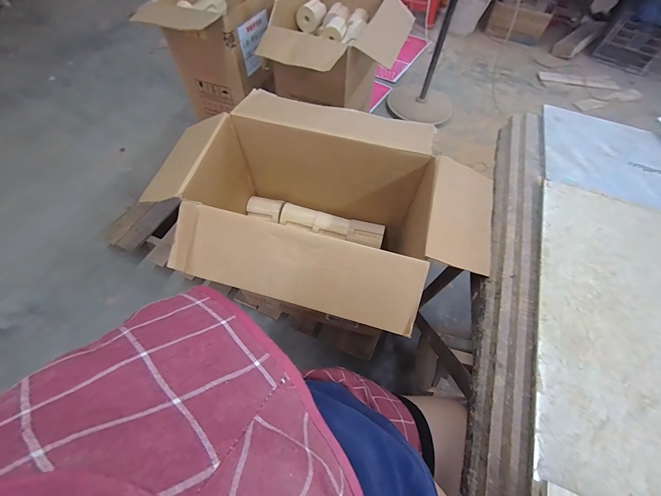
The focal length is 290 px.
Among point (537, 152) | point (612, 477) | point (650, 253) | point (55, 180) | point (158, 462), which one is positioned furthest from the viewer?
point (55, 180)

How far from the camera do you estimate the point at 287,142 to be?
27.91 inches

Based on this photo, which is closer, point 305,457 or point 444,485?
point 305,457

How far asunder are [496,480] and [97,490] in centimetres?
41.6

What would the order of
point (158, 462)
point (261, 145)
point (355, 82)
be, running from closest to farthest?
1. point (158, 462)
2. point (261, 145)
3. point (355, 82)

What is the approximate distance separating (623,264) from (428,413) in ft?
1.33

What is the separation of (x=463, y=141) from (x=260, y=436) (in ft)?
5.99

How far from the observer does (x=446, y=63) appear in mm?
1915

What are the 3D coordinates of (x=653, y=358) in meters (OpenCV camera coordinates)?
(0.443, 0.152, 0.395)

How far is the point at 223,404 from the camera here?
12.3 centimetres

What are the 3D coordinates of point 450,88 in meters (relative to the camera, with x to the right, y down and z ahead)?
(0.757, -1.005, 1.812)

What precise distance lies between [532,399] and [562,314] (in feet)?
0.45

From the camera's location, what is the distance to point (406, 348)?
1.07 metres

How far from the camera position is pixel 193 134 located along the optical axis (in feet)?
2.07

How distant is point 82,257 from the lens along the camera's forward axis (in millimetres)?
1184

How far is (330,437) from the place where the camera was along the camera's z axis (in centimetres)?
15.5

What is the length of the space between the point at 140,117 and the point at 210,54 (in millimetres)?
877

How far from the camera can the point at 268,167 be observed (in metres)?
0.80

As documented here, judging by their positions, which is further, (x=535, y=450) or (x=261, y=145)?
(x=261, y=145)

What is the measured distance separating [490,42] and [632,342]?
2.40m

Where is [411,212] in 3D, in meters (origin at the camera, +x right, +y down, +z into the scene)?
(0.210, -0.093, 0.748)

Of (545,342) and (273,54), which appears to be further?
(273,54)

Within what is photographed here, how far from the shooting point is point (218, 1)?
3.424ft
